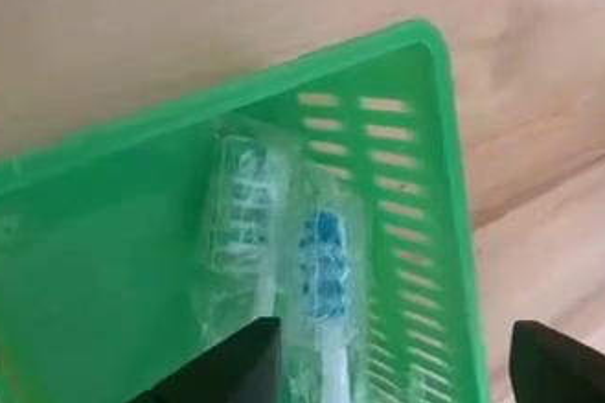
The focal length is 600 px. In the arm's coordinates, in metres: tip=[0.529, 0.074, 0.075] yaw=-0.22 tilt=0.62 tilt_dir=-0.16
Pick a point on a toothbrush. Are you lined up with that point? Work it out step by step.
Toothbrush: at (328, 387)
Going straight down, the gripper lands at: (264, 257)
Gap right in the image ≈ 0.008 m
Gap up in the image ≈ -0.033 m
Image right, in the arm's axes = (cos(yaw), sin(yaw)) = (cos(-0.22), sin(-0.22)) = (0.976, -0.218)
Image up, in the arm's axes = (-sin(yaw), cos(yaw)) = (0.218, 0.976)
Move = gap right × image right + gap up × image up = 0.008 × (0.976, -0.218) + (-0.033) × (0.218, 0.976) = (0.001, -0.034) m
Goal = tip + move = (0.529, 0.074) + (0.001, -0.034) = (0.530, 0.040) m
Distance to move = √(0.001² + (-0.034)²) = 0.034 m
Lined up (within 0.02 m)? 0.034 ≥ 0.02, so no
